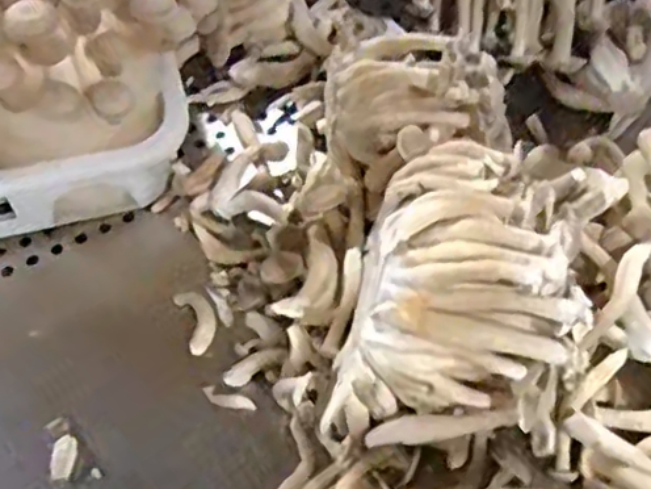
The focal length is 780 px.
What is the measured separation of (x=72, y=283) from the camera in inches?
24.57

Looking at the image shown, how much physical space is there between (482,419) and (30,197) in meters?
0.364

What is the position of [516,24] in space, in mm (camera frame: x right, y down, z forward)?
(155, -178, 621)

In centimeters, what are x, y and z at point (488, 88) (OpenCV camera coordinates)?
(10.9, -10.3, 51.0)

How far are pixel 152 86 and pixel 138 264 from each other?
140mm

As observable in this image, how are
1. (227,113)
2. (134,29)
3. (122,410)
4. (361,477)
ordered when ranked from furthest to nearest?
1. (227,113)
2. (122,410)
3. (361,477)
4. (134,29)

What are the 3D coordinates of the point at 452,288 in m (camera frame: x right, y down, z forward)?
(0.066, 0.023, 0.403)

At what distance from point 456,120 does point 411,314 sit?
0.172 m

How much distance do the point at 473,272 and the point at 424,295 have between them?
29mm

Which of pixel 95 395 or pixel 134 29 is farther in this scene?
pixel 95 395

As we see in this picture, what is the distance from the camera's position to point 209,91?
0.701m

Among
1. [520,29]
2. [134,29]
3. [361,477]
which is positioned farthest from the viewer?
[520,29]

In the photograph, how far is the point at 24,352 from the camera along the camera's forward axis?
1.952ft

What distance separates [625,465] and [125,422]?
1.100 feet

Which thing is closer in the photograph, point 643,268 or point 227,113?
point 643,268

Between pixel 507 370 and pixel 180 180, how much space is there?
1.077 ft

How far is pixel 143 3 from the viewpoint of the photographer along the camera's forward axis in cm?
42.0

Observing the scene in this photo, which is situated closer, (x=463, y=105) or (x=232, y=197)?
(x=463, y=105)

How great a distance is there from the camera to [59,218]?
2.050 ft

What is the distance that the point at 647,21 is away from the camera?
64.1cm

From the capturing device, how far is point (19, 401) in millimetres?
572

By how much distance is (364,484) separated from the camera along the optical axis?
48.2 cm

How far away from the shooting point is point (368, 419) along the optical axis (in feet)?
1.583
